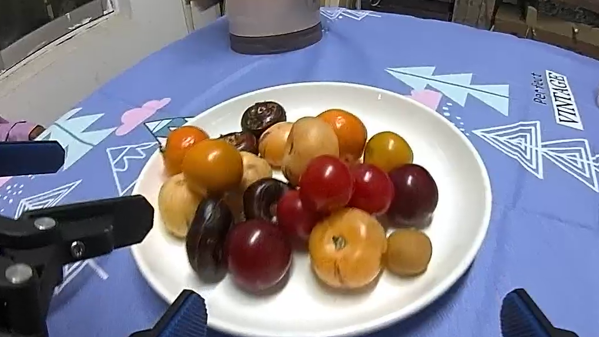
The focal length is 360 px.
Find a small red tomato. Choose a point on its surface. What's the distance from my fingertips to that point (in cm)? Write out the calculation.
Where the fingertips would meet: pixel (355, 292), depth ≈ 12.9 cm
Small red tomato: pixel (323, 181), depth ≈ 19.2 cm
Ahead = object depth - fingertip depth = 19.2 - 12.9 = 6.3 cm
Right of the fingertips ≈ -1.6 cm
Down from the fingertips ≈ -4.3 cm
Distance = √(ahead² + right² + down²) = √(6.3² + (-1.6)² + (-4.3)²) = 7.8 cm
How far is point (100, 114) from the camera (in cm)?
38.7
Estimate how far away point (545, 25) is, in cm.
111.1
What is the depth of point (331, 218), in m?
0.20
